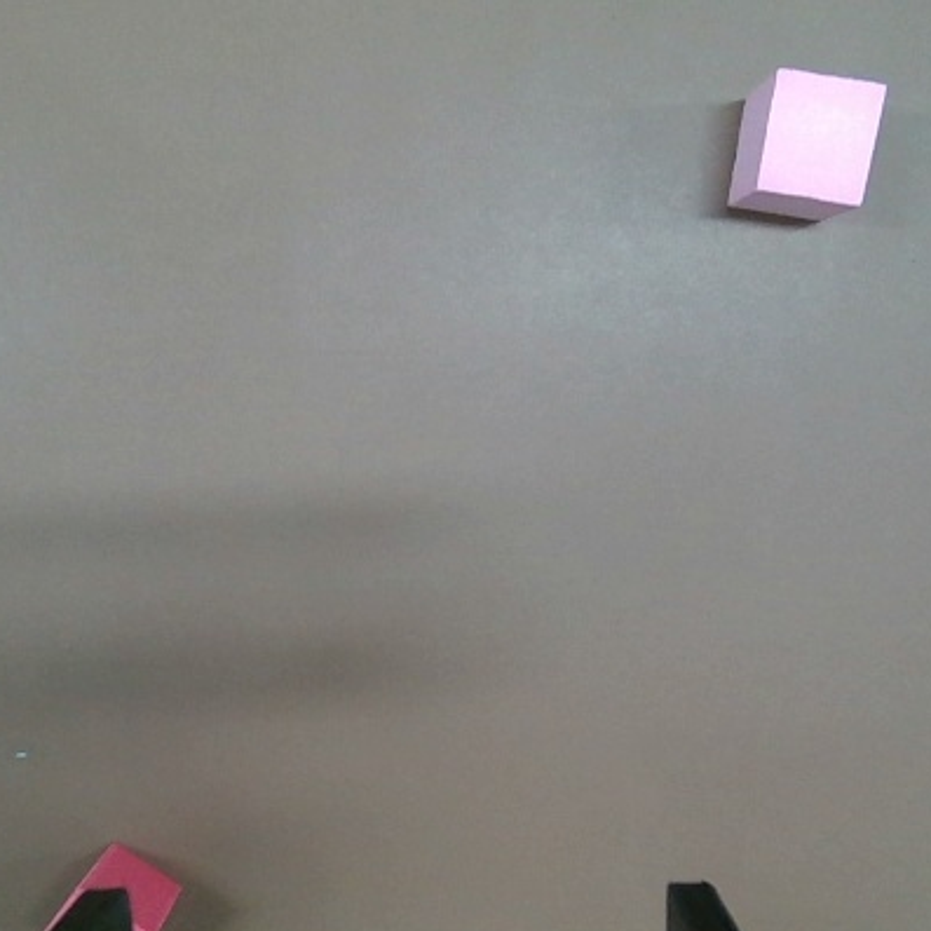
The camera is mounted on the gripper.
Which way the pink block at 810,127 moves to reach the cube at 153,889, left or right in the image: left.
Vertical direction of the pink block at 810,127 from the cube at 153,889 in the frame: up
